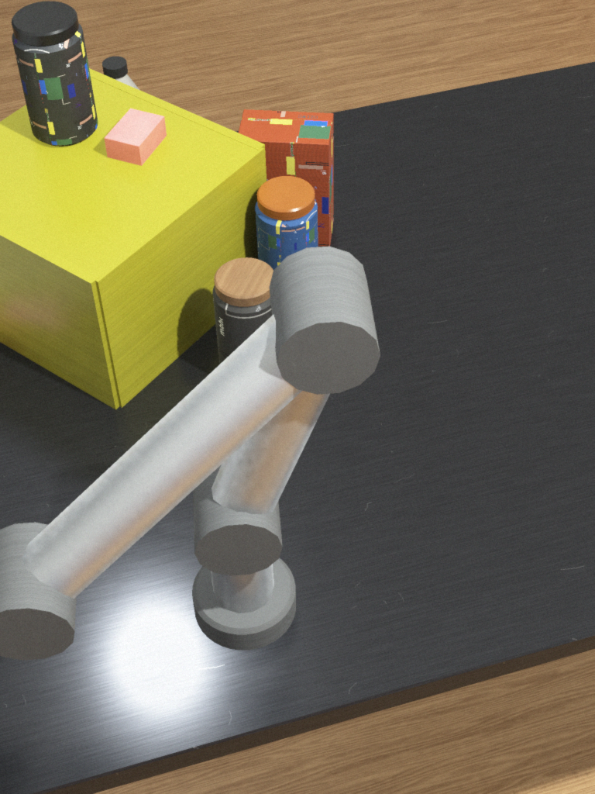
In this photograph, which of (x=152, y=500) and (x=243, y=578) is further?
(x=243, y=578)

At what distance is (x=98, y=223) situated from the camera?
4.154 ft

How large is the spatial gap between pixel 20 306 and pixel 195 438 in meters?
0.507

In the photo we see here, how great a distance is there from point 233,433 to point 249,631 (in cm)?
28.3

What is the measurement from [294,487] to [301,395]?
1.191 feet

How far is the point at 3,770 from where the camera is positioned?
1058mm

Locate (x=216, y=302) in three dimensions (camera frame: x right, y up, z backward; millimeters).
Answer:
(-85, 99, -1278)

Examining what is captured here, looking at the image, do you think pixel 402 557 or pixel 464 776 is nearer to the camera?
pixel 402 557

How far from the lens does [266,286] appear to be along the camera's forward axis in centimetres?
126.4

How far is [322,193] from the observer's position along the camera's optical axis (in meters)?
1.443

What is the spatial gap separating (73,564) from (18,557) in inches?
1.88

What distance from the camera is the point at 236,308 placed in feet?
4.156

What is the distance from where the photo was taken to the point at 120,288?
1.241m

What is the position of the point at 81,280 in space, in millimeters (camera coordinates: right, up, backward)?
(-213, 115, -1211)

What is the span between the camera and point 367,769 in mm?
1988

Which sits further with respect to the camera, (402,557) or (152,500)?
(402,557)

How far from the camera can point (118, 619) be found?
1.159 metres
